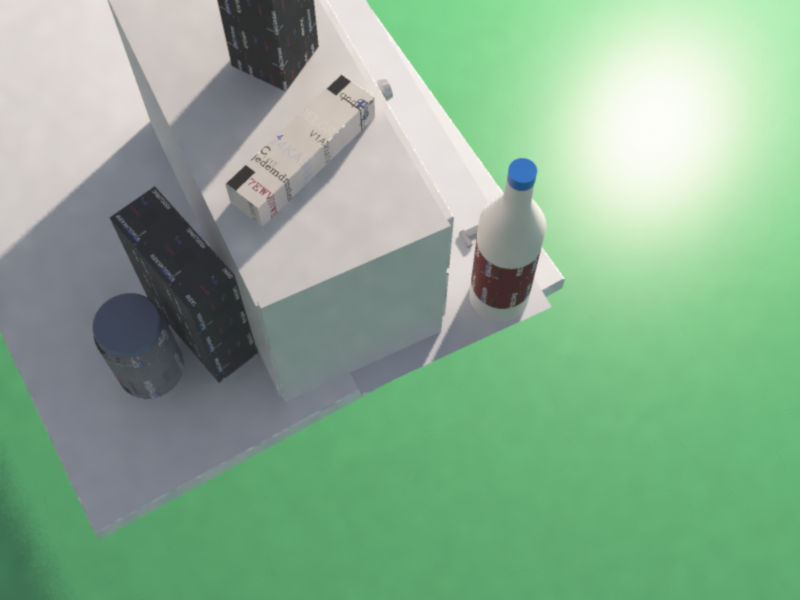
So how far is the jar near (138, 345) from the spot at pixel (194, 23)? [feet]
1.2

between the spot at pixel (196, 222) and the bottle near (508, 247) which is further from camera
spot at pixel (196, 222)

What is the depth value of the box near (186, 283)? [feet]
3.9

